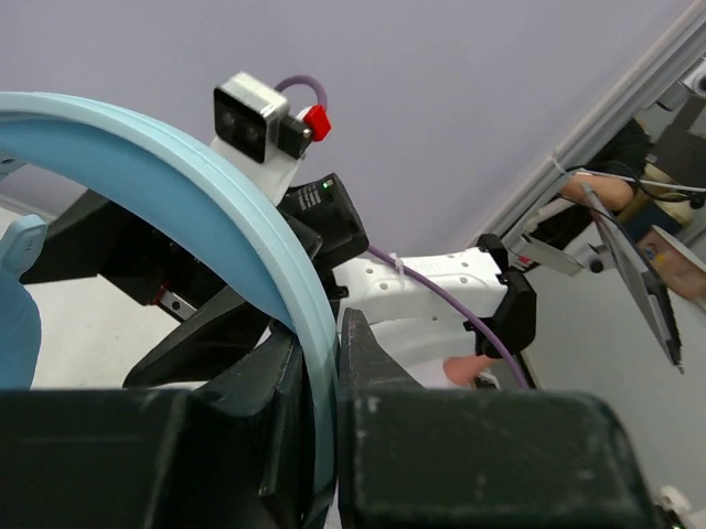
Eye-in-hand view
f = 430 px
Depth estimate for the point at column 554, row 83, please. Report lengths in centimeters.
I'd say 65.6 centimeters.

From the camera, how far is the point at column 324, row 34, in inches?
22.8 inches.

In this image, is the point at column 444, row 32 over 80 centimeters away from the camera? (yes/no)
no

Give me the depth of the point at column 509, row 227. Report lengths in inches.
It's roughly 30.4 inches from the lens.

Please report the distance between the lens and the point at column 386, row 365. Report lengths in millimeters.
Roughly 93 millimeters from the viewpoint.

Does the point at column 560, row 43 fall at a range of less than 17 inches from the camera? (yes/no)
no

